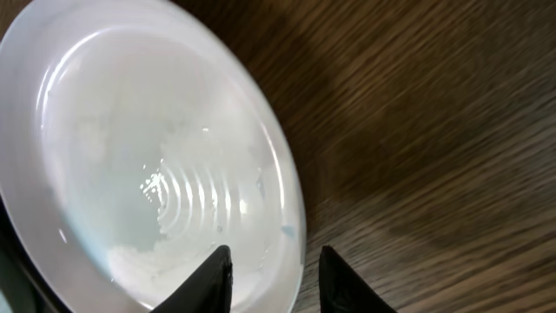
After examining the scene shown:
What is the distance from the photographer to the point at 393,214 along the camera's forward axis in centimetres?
10.3

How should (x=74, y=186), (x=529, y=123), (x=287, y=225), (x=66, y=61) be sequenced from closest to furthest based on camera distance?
(x=529, y=123), (x=287, y=225), (x=66, y=61), (x=74, y=186)

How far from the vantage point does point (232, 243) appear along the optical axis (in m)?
0.132

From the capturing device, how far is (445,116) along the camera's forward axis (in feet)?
0.295

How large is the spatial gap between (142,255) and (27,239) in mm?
80

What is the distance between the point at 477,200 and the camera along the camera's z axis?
0.092 meters

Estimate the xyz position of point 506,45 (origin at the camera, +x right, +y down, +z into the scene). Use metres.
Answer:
(0.067, -0.032, 0.081)

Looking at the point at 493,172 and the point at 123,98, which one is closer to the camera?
the point at 493,172

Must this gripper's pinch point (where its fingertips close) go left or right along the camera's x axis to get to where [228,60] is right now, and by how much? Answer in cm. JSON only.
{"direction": "left", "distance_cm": 1.7}

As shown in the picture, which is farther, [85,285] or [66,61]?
[85,285]

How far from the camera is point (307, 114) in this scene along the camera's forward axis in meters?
0.106

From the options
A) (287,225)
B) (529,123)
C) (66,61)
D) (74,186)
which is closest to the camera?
(529,123)

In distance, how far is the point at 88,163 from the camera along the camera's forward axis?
15.7 cm

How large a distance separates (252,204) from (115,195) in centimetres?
8.5

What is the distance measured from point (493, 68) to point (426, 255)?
0.217 feet

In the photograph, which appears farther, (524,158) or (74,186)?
(74,186)

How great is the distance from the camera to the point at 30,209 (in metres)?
0.173

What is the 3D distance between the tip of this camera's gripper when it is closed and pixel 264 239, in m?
0.030

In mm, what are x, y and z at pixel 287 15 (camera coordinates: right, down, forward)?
(5, -50, 101)

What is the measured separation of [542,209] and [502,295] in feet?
0.109

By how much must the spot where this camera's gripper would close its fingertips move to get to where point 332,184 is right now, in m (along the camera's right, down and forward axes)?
(0.022, -0.024, 0.014)

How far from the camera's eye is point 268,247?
0.125m

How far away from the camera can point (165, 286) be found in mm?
160

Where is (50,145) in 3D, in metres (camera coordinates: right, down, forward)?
(-0.134, -0.006, 0.167)

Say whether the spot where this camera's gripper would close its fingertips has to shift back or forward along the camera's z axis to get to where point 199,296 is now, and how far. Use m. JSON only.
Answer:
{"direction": "back", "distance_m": 0.034}

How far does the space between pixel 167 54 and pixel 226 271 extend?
3.48 inches
